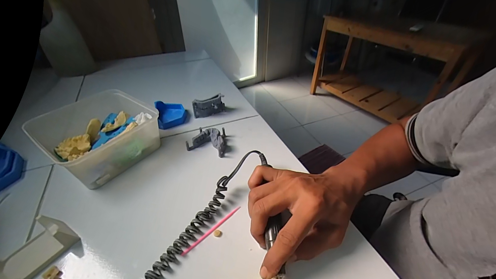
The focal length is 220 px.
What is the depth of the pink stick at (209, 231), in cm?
29.1
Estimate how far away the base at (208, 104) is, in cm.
49.6
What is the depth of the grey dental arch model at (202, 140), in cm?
42.0
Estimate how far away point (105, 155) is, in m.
0.364
